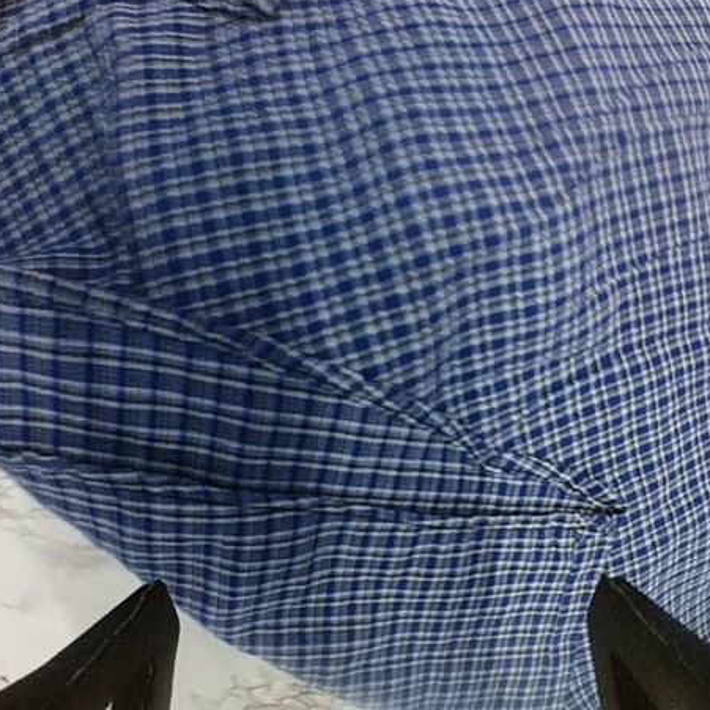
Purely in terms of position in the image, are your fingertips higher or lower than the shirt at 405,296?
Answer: lower
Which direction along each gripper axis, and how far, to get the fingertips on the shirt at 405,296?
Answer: 0.2 in to the right, 1.7 in up, 2.3 in forward
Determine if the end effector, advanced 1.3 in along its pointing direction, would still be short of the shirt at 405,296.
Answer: yes
